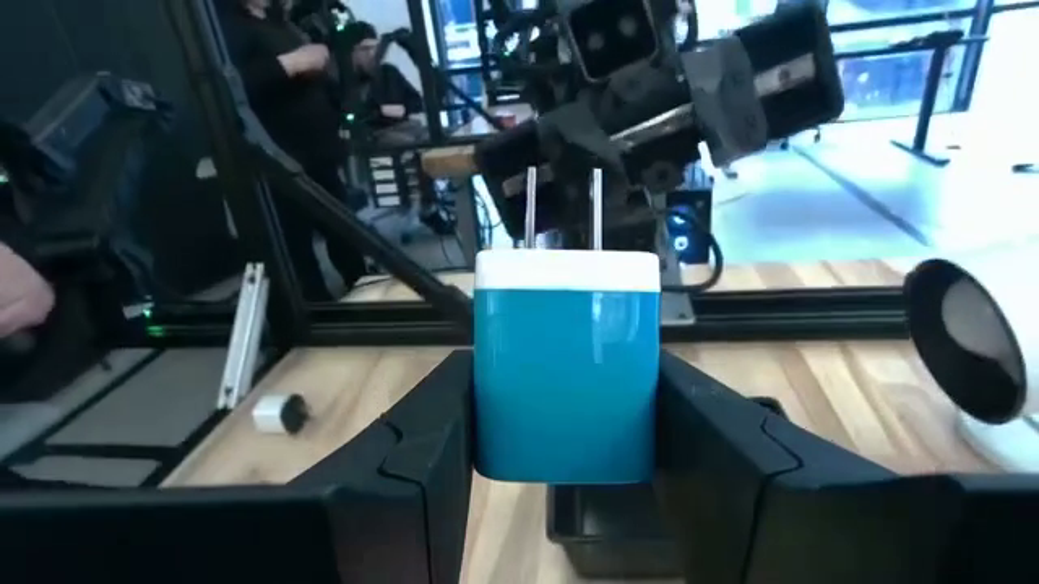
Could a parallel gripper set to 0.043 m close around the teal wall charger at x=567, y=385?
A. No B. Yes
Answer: B
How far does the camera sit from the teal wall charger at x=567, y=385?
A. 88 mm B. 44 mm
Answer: A
